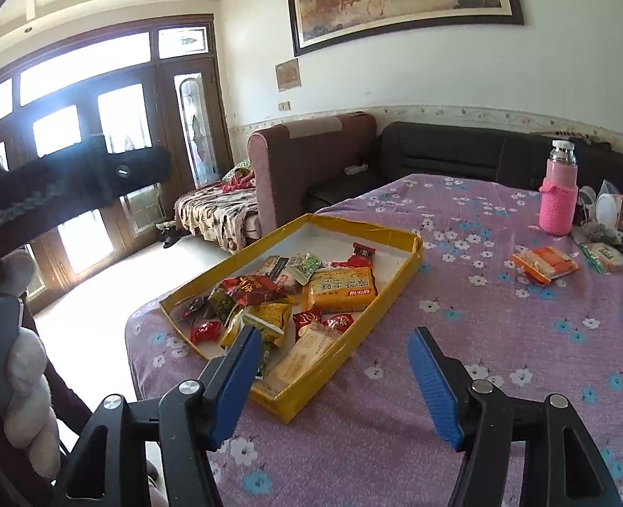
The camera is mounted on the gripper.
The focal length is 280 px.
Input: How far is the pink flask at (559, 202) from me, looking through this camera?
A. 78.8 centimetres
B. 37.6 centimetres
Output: B
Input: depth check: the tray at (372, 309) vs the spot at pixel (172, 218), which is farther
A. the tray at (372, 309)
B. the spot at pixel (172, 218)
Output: B
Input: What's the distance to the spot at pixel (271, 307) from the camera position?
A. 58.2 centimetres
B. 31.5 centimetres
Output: B
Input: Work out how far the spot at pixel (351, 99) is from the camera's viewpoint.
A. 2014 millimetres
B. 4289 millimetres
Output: A
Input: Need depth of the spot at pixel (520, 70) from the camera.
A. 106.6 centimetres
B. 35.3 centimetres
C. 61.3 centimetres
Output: A
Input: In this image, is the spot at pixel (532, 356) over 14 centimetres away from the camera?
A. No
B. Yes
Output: B
